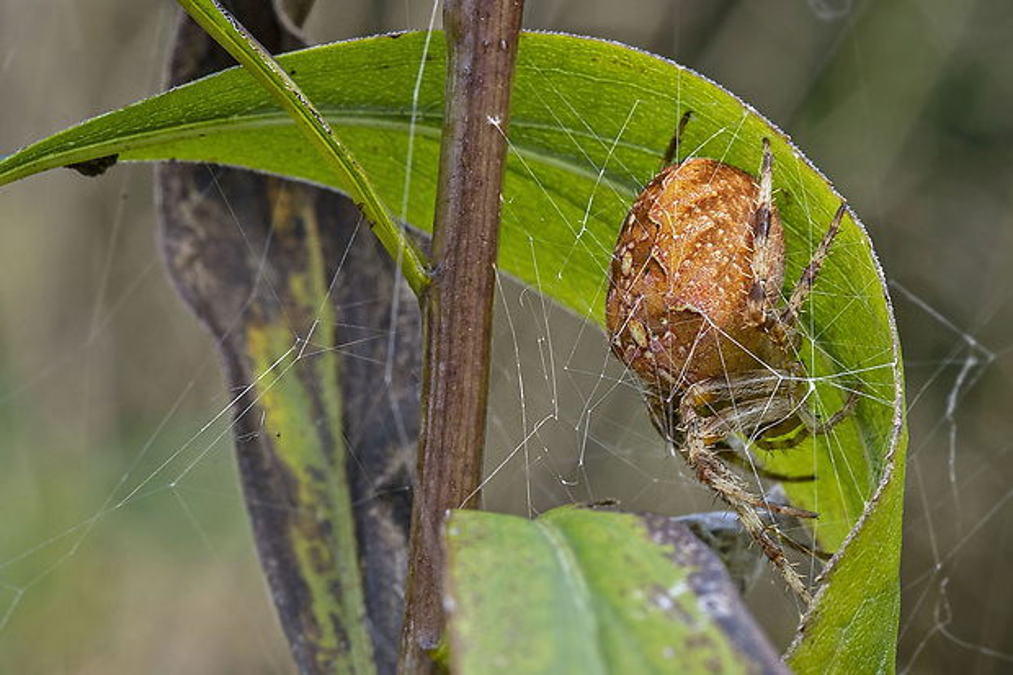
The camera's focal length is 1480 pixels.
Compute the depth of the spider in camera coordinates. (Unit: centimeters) 7.1 cm
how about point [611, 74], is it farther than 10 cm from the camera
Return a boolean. false
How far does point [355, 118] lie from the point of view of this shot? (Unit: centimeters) 7.1 cm
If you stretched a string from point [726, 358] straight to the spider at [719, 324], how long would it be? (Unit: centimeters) 0.2 cm
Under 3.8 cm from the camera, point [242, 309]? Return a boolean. false
